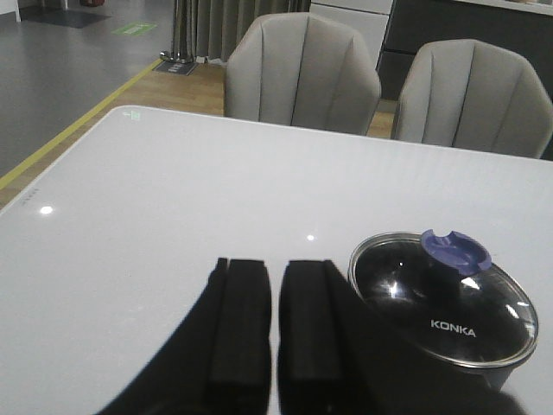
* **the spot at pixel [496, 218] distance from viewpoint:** 707 mm.
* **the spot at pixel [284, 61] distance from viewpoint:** 1349 mm.
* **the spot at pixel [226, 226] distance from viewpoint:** 590 mm.
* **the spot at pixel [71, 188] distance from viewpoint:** 616 mm.
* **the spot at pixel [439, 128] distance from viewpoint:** 1381 mm.
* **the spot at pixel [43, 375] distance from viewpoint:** 372 mm.
